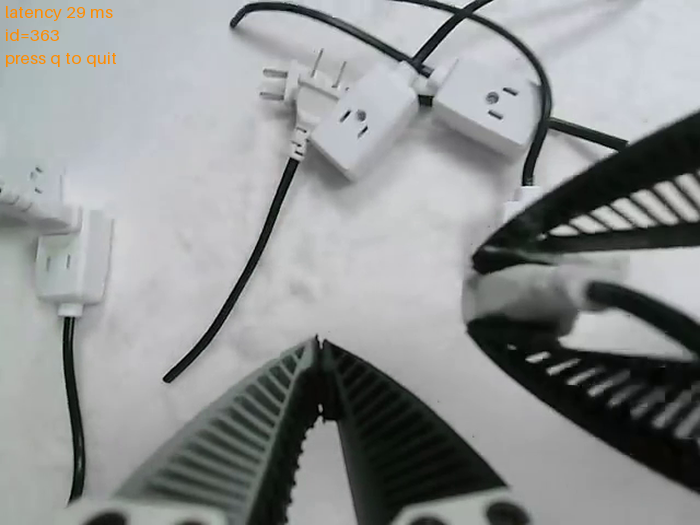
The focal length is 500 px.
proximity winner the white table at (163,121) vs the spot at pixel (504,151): the spot at pixel (504,151)
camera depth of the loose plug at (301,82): 218 mm
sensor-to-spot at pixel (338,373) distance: 117 mm
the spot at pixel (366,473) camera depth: 90 mm
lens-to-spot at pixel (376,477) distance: 88 mm
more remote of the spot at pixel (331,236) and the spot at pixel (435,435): the spot at pixel (331,236)
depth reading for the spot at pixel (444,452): 91 mm
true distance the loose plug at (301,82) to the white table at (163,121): 80 mm
